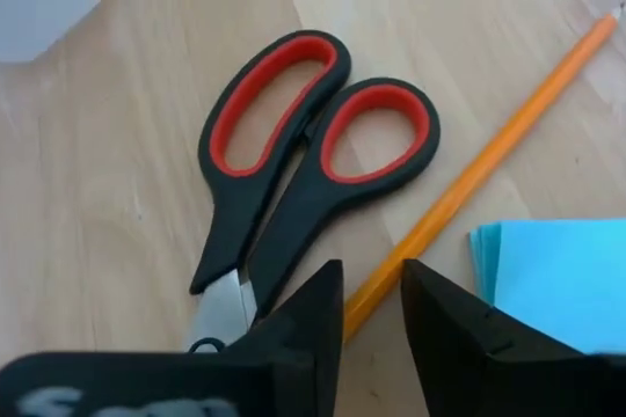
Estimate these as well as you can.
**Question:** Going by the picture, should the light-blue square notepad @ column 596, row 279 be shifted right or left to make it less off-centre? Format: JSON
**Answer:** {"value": "left"}

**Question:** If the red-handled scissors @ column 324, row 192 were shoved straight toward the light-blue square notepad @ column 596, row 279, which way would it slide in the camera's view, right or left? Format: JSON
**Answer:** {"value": "right"}

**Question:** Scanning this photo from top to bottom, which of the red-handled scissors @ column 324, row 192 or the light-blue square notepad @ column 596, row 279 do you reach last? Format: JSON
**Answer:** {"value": "the light-blue square notepad"}

